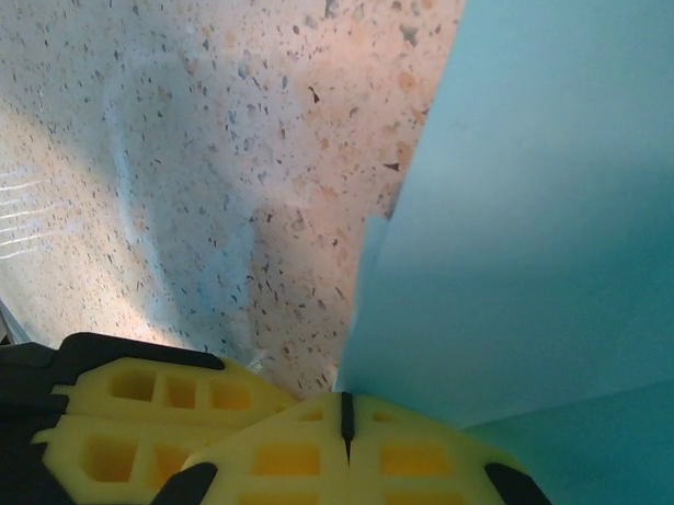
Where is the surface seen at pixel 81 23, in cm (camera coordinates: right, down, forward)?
(-8.2, -7.3, 13.8)

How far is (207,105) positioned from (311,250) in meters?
0.045

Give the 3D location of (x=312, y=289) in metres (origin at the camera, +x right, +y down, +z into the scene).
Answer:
(-0.006, 0.009, 0.101)

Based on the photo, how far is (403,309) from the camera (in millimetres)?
76

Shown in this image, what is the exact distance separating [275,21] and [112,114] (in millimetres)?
87

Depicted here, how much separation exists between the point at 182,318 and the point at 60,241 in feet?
0.416

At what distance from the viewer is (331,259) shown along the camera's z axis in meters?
0.093

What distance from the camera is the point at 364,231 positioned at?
84 mm

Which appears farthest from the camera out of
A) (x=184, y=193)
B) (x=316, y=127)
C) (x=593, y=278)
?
(x=184, y=193)

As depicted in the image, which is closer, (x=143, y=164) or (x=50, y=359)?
(x=50, y=359)

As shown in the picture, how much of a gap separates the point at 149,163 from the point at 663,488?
0.144 meters

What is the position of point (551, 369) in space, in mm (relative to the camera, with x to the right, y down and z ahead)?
(31, 17, 60)

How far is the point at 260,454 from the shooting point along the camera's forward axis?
0.222 ft

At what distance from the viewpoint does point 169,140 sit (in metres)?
0.124

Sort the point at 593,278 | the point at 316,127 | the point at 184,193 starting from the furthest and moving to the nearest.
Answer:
the point at 184,193 → the point at 316,127 → the point at 593,278

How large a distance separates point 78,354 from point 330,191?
2.87 inches

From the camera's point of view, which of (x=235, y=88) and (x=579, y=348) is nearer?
(x=579, y=348)

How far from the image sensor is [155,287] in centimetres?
16.4

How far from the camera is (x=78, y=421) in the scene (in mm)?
87

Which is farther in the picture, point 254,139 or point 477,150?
point 254,139

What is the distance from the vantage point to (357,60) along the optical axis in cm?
7.3

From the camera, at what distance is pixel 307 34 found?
7.9 centimetres

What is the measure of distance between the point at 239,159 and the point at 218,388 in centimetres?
5.9
